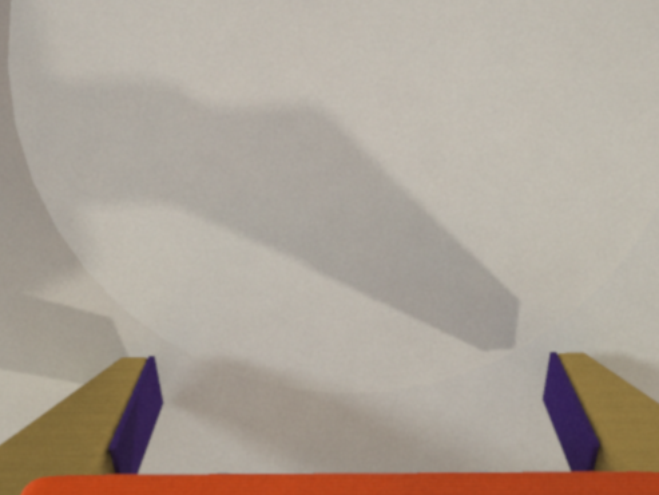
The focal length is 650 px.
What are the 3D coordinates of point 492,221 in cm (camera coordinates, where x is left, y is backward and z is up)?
(-3.3, -13.3, 0.5)

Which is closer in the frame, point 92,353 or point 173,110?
point 173,110

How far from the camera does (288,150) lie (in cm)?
12.6

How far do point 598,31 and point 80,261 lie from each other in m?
0.110

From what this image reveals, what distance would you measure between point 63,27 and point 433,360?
0.101m

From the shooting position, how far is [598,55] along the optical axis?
0.386 ft

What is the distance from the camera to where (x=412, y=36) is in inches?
4.58

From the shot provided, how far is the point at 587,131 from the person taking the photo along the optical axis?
12.4cm

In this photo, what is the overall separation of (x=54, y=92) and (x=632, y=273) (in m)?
0.120

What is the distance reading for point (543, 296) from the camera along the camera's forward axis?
141 mm

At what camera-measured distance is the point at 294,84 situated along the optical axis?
12.0 centimetres

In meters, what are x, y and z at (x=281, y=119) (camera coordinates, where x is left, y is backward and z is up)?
(0.009, -0.123, 0.024)

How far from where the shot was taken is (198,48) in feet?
0.386

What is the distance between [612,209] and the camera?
0.430 ft

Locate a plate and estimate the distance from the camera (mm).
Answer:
[334,187], 130 mm

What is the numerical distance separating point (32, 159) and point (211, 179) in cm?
3.5
